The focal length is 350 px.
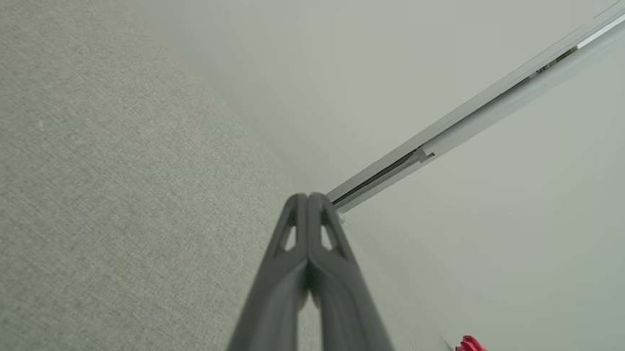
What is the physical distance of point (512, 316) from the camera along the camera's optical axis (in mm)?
1024

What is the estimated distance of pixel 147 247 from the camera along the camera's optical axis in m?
0.216

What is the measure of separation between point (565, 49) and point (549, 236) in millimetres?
469

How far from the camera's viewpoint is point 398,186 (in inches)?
33.72

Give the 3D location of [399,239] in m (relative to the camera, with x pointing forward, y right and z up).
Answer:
(0.932, 0.229, -0.171)

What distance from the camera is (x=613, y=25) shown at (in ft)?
2.094

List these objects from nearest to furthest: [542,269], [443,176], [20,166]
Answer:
[20,166] → [443,176] → [542,269]

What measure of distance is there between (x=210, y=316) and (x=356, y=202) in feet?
2.251

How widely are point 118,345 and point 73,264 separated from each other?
0.047 meters

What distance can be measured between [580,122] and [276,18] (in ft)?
2.207

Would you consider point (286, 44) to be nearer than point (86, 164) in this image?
No

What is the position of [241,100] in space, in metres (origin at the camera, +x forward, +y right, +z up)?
(0.760, -0.154, 0.161)

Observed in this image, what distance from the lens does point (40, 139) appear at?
0.658ft

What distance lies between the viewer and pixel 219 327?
8.83 inches

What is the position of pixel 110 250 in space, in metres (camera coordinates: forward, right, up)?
(0.196, -0.113, -0.042)

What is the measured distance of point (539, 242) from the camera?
35.18 inches

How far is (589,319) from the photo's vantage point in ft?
3.307

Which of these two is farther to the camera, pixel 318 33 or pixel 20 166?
pixel 318 33

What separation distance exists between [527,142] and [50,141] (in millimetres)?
849

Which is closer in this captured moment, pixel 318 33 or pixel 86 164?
pixel 86 164

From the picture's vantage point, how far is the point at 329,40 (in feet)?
2.260

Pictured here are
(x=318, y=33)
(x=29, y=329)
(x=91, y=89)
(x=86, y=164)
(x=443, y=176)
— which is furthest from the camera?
(x=443, y=176)

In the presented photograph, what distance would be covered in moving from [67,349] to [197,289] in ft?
0.263
